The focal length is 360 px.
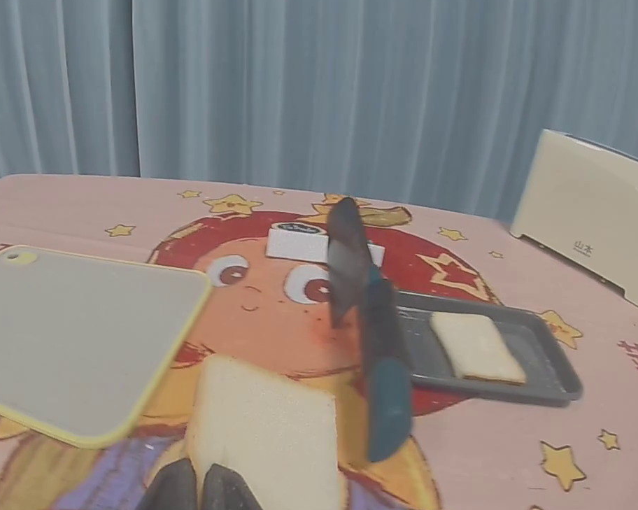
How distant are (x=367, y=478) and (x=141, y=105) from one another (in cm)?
110.2

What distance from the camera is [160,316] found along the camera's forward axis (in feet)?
0.849

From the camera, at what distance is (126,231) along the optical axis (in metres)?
0.390

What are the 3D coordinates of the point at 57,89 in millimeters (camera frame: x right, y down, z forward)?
(-836, -589, 955)

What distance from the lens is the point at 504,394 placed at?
9.54 inches

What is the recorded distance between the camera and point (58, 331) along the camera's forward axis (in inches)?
8.65

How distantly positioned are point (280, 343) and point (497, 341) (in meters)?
0.167

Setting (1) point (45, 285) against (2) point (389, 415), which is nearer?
(2) point (389, 415)

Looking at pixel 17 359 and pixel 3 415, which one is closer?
pixel 3 415

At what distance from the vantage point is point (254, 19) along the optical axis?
35.92 inches

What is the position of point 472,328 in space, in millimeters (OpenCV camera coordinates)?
(124, 56, 290)

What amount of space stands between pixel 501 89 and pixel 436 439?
3.380 feet

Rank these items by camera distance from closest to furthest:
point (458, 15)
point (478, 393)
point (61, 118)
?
point (478, 393) → point (458, 15) → point (61, 118)

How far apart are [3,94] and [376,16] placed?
1.299 metres

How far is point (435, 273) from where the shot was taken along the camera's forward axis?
0.399 meters

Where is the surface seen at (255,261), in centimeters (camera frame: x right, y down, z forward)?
(-6.3, 0.7, 36.4)

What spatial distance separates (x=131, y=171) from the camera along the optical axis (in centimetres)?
107.0

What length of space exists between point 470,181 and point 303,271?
2.929 feet

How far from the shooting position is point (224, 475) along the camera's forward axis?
0.255 feet

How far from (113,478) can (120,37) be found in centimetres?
116.6

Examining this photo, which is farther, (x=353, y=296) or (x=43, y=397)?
(x=353, y=296)

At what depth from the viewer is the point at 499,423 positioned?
8.95 inches

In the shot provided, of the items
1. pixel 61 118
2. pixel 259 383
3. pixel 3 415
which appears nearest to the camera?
pixel 259 383
